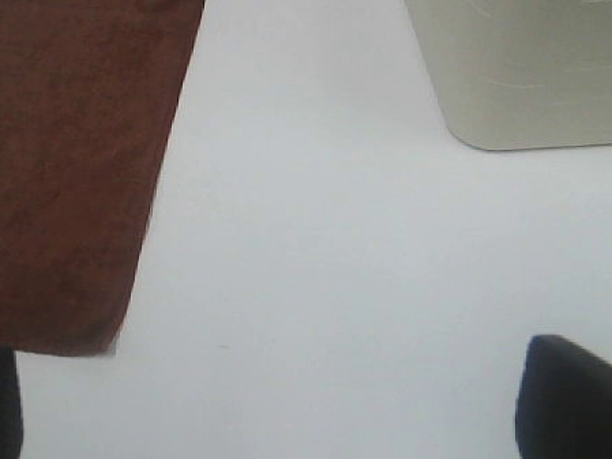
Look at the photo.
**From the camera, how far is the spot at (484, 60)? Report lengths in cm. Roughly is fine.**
43 cm.

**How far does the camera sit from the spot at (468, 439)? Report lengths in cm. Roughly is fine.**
36 cm.

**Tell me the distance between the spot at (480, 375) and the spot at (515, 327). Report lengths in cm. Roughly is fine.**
4 cm.

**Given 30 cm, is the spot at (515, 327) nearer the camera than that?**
No.

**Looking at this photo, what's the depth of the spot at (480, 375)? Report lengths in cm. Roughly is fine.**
39 cm.

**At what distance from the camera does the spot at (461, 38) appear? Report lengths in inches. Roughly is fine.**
17 in.

